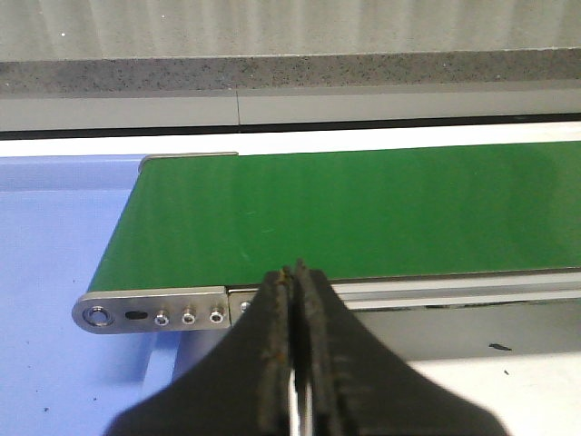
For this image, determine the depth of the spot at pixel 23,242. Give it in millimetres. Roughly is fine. 380 millimeters, roughly.
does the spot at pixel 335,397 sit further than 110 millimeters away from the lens no
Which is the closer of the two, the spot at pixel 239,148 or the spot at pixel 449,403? It looks like the spot at pixel 449,403 is nearer.
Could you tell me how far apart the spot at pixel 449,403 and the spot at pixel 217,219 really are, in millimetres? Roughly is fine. Looks like 243 millimeters.
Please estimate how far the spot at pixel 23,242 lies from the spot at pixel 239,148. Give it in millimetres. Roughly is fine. Best guess: 239 millimeters.
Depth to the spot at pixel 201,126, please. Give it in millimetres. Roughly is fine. Roughly 565 millimeters.
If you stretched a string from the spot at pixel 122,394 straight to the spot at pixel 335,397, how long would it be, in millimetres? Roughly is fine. Straight line: 243 millimeters.
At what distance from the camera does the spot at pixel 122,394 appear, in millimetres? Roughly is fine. Approximately 265 millimeters.
